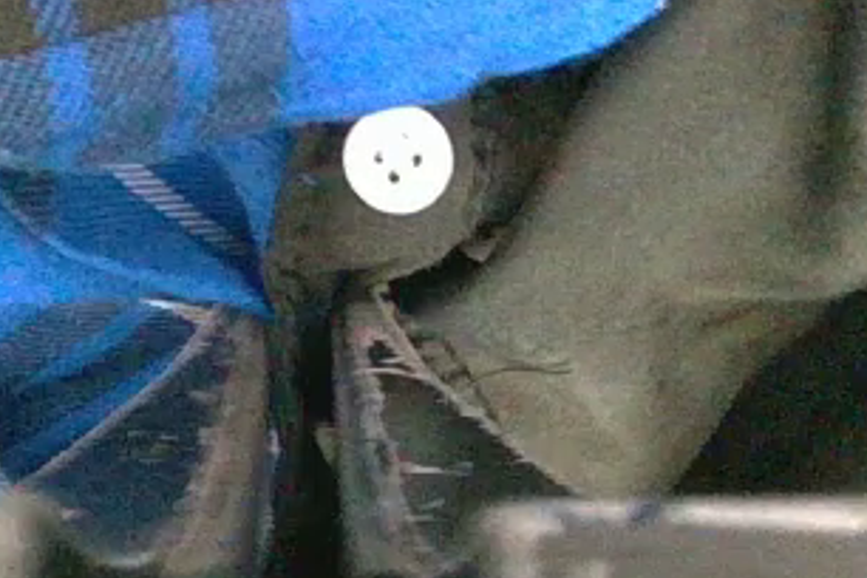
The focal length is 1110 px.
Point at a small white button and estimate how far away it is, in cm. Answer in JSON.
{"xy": [398, 160], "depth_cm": 11.3}
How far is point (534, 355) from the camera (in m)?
0.126
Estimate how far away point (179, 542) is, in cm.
6.6
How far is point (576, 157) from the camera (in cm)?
11.6
